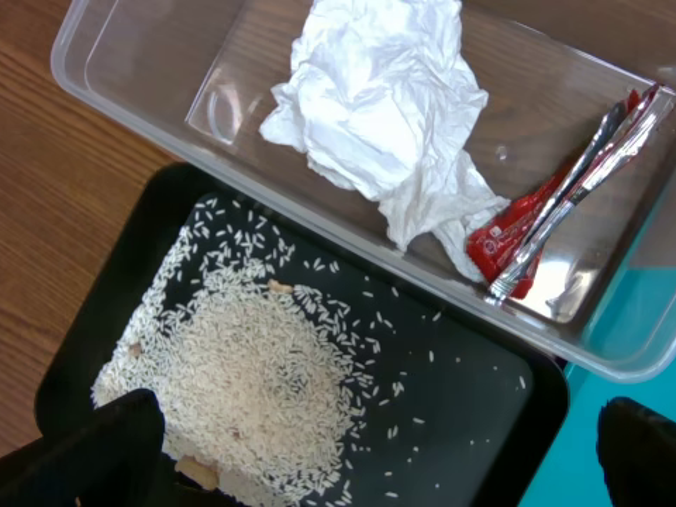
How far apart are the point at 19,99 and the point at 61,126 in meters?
0.043

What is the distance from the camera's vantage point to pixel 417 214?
0.821ft

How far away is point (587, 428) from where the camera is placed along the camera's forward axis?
0.254m

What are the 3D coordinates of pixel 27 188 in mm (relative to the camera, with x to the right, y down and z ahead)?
(-227, -48, 358)

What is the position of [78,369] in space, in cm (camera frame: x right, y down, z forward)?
(-16.7, 7.6, 31.2)

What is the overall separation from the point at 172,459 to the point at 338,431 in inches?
4.43

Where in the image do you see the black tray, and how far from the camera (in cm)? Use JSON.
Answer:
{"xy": [479, 409], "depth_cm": 27.1}

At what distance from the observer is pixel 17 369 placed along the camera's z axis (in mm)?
348

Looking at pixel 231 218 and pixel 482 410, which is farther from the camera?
pixel 231 218

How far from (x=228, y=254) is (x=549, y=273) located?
0.207 meters

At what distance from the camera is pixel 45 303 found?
13.67 inches

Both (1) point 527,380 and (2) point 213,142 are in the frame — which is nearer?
(1) point 527,380

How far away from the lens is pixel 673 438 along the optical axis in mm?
68

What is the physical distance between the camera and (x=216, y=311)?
313 millimetres

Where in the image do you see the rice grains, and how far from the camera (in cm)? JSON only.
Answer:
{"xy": [248, 380], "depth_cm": 30.3}

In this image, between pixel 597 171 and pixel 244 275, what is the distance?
22.1 cm

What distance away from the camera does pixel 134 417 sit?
0.089 meters

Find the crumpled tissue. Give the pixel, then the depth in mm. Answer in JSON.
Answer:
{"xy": [375, 114], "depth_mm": 267}

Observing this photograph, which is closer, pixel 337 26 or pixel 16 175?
pixel 337 26

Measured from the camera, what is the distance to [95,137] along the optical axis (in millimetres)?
349

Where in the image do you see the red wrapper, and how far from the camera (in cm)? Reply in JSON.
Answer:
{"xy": [549, 211], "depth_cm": 23.4}
